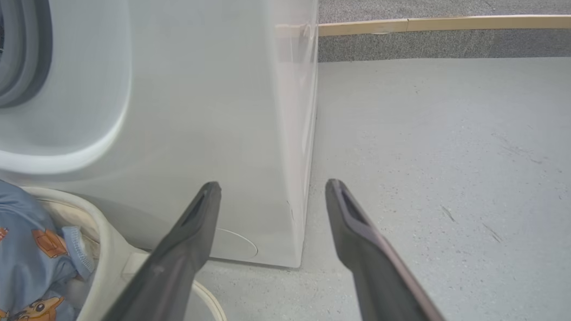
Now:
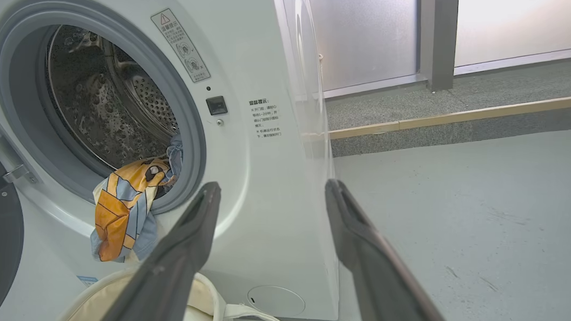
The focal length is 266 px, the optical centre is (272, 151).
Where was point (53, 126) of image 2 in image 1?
out of view
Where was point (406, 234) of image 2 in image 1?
[396, 162]
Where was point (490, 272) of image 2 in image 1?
[495, 217]
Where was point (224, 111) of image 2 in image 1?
out of view
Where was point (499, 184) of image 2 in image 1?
[515, 111]
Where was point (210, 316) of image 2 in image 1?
[119, 262]
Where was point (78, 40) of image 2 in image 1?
out of view
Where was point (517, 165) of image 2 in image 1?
[537, 92]
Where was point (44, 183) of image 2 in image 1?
out of view
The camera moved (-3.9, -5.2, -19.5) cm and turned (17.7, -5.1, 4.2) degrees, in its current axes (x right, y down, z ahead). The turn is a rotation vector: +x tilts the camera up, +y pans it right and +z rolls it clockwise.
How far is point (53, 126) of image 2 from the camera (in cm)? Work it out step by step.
In image 1: out of view, so can't triangulate
Estimated depth: about 46.8 cm
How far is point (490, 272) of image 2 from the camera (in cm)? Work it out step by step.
In image 1: (495, 217)
Lens distortion: too large to triangulate
Estimated depth: about 55.2 cm
